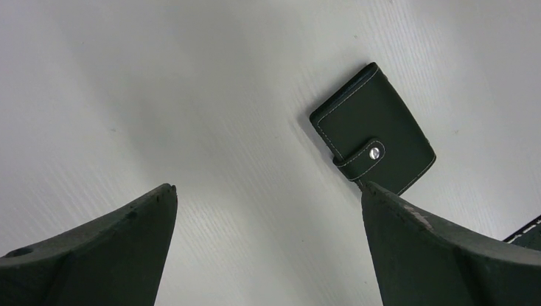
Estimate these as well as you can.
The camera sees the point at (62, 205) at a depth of 0.235 m.
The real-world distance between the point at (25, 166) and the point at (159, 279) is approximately 0.168 m.
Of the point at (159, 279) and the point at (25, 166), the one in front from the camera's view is the point at (159, 279).
